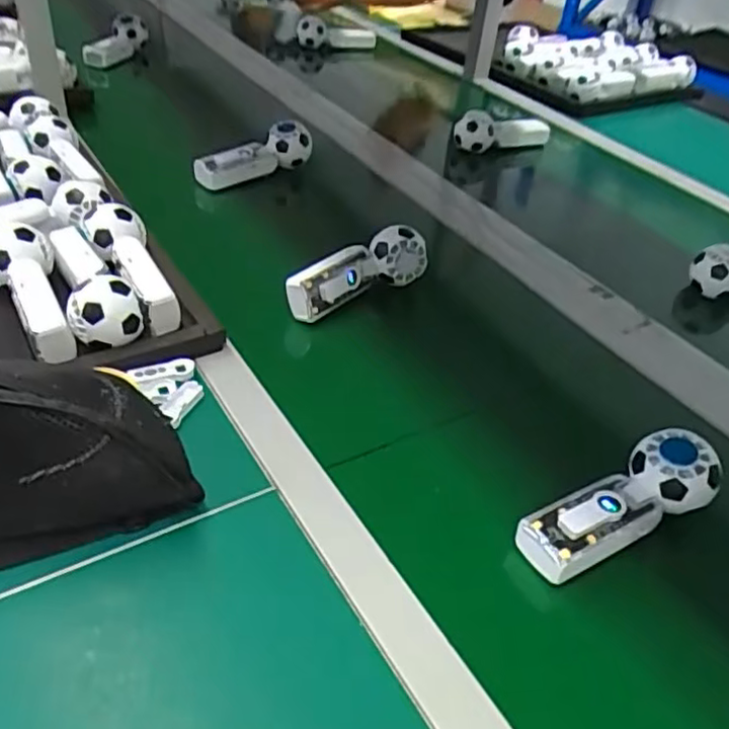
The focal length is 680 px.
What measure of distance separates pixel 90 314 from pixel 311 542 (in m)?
0.27

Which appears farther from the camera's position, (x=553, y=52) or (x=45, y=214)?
(x=553, y=52)

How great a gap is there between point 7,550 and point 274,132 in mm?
689

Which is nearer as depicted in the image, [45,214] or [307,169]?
[45,214]

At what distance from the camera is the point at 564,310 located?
797 millimetres

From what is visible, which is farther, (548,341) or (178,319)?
(548,341)

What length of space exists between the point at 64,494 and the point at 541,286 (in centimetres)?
58.0

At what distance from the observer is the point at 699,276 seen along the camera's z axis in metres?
0.82

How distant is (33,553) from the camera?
45.7 centimetres

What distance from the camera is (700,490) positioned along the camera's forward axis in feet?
1.68

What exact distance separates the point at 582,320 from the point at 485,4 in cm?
92.1

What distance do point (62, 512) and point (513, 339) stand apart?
1.05 m

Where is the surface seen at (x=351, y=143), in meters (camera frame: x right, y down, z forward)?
(-0.023, -0.394, 1.216)

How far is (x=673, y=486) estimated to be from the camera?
1.680 feet

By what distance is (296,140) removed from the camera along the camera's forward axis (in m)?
0.97

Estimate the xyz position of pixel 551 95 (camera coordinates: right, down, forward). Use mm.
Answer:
(393, -566, 1437)

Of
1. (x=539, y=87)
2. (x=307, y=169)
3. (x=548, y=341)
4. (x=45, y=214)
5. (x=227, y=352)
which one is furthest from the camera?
(x=539, y=87)

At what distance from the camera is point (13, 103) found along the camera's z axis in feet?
3.02

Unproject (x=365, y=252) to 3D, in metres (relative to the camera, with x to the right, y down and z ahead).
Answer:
(0.001, -0.122, 0.745)

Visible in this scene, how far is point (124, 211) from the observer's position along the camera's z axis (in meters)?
0.69

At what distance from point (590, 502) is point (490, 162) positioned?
2.534ft

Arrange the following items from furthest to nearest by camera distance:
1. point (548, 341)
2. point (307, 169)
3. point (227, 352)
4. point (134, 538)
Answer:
point (548, 341)
point (307, 169)
point (227, 352)
point (134, 538)

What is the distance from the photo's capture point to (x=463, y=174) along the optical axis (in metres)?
1.16
